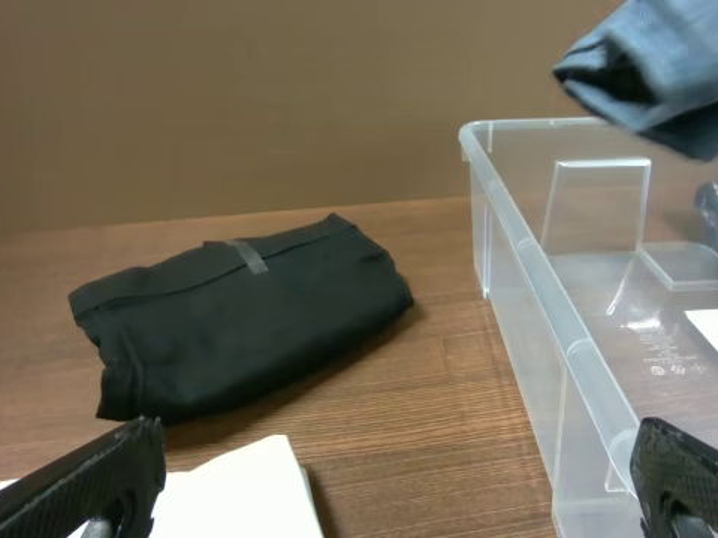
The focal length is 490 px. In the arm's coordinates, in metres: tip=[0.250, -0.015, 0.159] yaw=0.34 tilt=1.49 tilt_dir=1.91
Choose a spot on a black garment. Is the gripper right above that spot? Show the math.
Black garment: at (210, 329)
Where the gripper would land: below the picture
Error right in the picture ≈ -0.139 m
Error up in the picture ≈ 0.208 m
Picture right, in the arm's axes = (cos(yaw), sin(yaw)) = (cos(0.34), sin(0.34)) = (0.943, 0.333)
Picture up, in the arm's axes = (-sin(yaw), cos(yaw)) = (-0.333, 0.943)
Move = error right · picture right + error up · picture up = -0.139 · (0.943, 0.333) + 0.208 · (-0.333, 0.943) = (-0.200, 0.150) m
Goal = tip + move = (0.250, -0.015) + (-0.200, 0.150) = (0.050, 0.135) m
Distance to move = √((-0.200)² + 0.150²) = 0.250 m
Lined up (within 0.02 m)? 0.250 ≥ 0.02, so no
